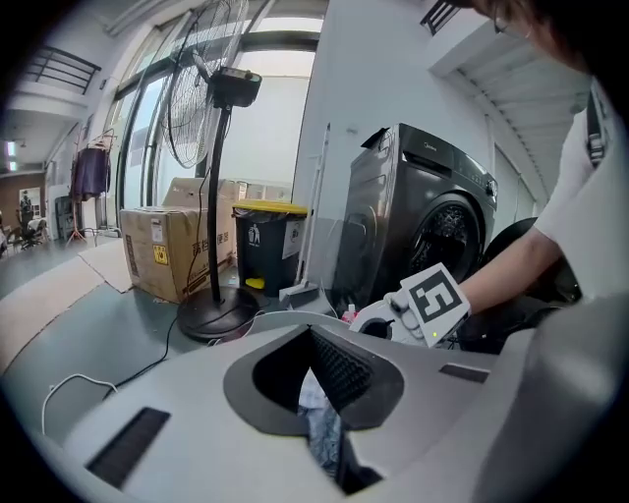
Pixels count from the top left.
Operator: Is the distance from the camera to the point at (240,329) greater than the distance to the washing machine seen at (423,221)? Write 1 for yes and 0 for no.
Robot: 1
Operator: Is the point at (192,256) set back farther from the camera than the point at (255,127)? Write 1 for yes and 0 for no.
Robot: 0
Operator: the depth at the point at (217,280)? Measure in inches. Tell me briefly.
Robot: 24.2 inches from the camera.
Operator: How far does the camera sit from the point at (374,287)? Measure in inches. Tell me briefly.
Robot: About 17.1 inches.
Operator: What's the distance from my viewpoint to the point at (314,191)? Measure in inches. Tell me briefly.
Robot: 27.2 inches, roughly.
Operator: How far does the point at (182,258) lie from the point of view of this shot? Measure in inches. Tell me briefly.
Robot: Around 23.8 inches.
